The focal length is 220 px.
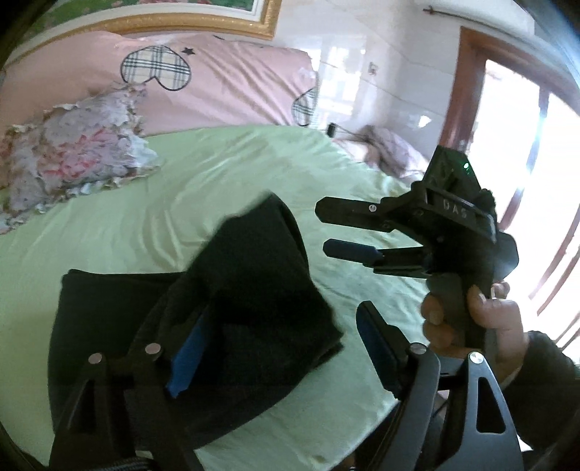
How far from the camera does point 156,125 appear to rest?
46.2 centimetres

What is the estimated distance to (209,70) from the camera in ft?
1.598

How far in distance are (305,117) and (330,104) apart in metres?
0.441

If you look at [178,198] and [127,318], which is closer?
[127,318]

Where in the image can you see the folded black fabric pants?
(232, 290)

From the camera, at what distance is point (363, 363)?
0.177 metres

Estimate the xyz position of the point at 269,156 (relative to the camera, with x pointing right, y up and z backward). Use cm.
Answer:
(-4.0, 22.5, -54.4)

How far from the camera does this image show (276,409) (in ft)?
0.473

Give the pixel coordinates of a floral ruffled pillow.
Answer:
[72, 152]

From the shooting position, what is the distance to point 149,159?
42.5 cm

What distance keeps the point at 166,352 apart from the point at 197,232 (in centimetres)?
24.7

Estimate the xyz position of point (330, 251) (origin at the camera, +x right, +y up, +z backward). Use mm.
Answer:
(46, -8, -226)

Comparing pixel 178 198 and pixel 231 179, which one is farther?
pixel 231 179

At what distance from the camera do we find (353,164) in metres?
0.629

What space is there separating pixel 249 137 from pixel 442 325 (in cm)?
64.5

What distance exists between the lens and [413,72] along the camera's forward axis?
1208 mm

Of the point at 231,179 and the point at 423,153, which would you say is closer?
the point at 231,179

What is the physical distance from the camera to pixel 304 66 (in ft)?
2.262

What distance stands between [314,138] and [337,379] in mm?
755

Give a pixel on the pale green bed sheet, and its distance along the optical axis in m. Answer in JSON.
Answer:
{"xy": [224, 181], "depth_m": 0.415}
